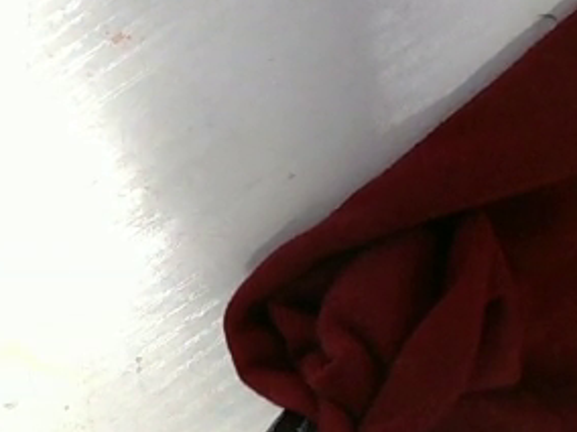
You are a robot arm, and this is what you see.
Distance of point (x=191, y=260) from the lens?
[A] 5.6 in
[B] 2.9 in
[A] 5.6 in
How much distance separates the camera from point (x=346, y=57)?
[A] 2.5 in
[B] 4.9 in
[B] 4.9 in
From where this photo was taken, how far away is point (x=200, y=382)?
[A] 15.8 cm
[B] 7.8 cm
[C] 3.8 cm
[A] 15.8 cm
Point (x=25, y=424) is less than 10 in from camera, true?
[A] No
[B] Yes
[B] Yes
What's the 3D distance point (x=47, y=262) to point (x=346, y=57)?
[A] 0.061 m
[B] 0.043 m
[A] 0.061 m
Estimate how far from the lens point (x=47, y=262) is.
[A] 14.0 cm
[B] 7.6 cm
[A] 14.0 cm
